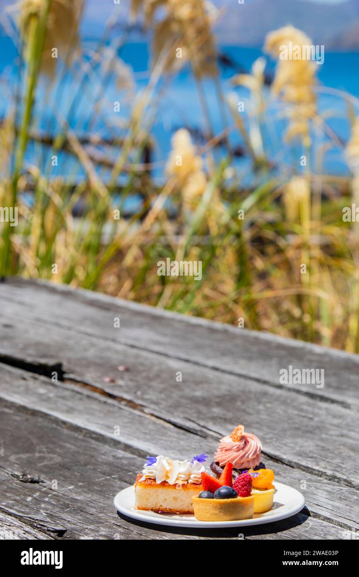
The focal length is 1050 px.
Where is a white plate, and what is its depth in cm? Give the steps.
Pixel: (277, 510)
Edge pixels: (120, 512), (304, 505)
Span in pixels = sqrt((304 - 120)^2 + (512 - 505)^2) = 184 px
Actual span ≈ 16.9 cm
Distance from the camera = focal length * actual span / span in pixels = 1050 * 16.9 / 184 = 96.4 cm
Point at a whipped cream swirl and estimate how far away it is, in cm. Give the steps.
Pixel: (173, 471)
Edge pixels: (142, 470), (203, 471)
Span in pixels = sqrt((203 - 142)^2 + (471 - 470)^2) = 61 px
Actual span ≈ 5.8 cm
Distance from the camera = focal length * actual span / span in pixels = 1050 * 5.8 / 61 = 99.8 cm
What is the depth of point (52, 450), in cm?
114.1
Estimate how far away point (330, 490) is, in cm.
105.2
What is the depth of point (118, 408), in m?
1.30
